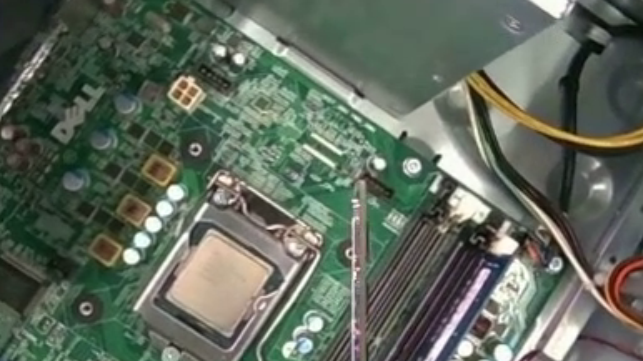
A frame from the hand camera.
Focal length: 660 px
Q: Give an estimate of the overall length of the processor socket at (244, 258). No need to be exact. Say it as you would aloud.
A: Seven centimetres
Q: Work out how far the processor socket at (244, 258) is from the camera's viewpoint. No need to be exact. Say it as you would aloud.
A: Twenty-six centimetres
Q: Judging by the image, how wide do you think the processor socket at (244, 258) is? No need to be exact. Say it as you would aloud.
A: Five centimetres
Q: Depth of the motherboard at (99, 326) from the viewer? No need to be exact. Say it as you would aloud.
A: Twenty-six centimetres
